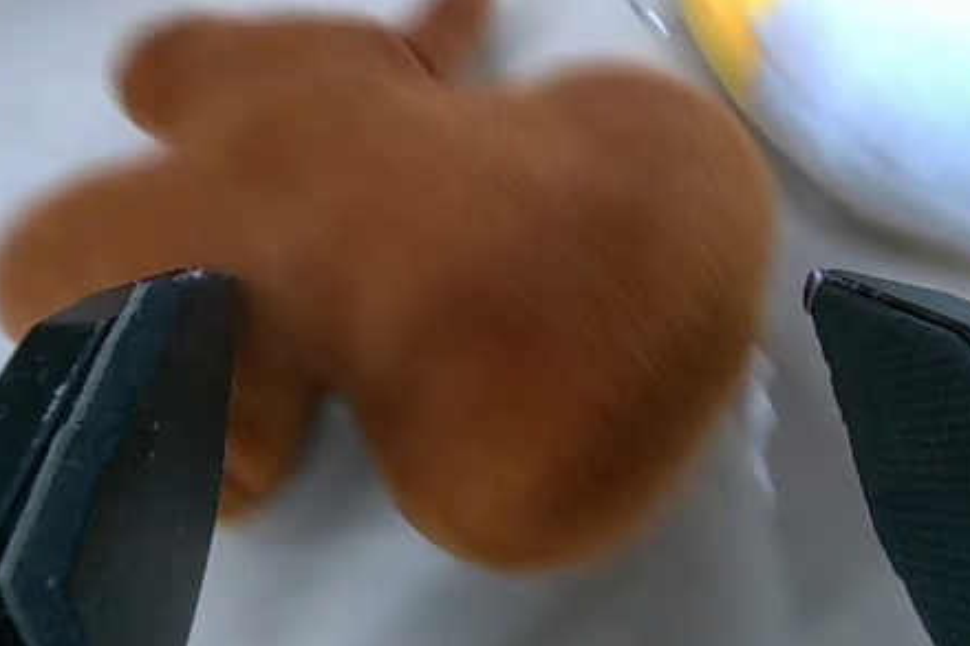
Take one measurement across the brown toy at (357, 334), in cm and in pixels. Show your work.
Actual size ~ 6.3 cm
Edges: (236, 517), (520, 91)
Size in pixels = sqrt((520 - 236)**2 + (517 - 91)**2) = 512 px
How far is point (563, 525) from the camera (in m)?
0.09
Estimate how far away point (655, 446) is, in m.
0.09
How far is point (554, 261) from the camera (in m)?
0.09
